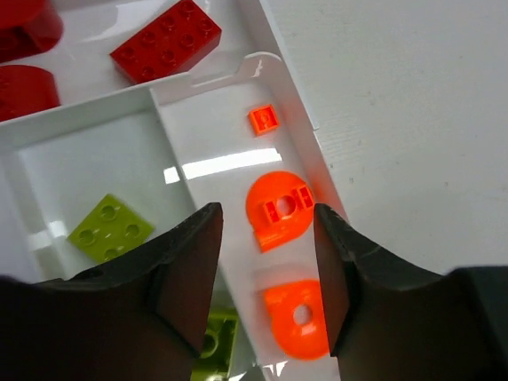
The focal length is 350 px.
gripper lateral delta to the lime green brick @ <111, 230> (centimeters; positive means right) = -9
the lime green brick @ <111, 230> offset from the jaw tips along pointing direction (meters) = 0.01
